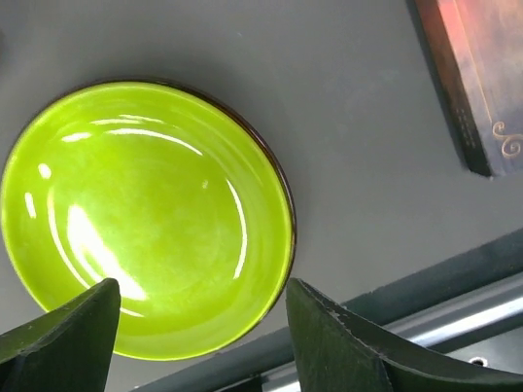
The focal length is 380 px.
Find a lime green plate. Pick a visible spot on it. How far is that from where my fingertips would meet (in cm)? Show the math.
Where the fingertips would meet: pixel (202, 286), depth ~ 14.9 cm
Lime green plate: pixel (137, 183), depth ~ 19.8 cm
Ahead = object depth - fingertip depth = 19.8 - 14.9 = 4.9 cm
Right of the fingertips ~ -3.5 cm
Down from the fingertips ~ -4.7 cm
Distance = sqrt(ahead**2 + right**2 + down**2) = sqrt(4.9**2 + (-3.5)**2 + (-4.7)**2) = 7.6 cm
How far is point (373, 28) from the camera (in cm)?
17.1
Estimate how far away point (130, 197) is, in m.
0.202
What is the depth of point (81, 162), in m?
0.195
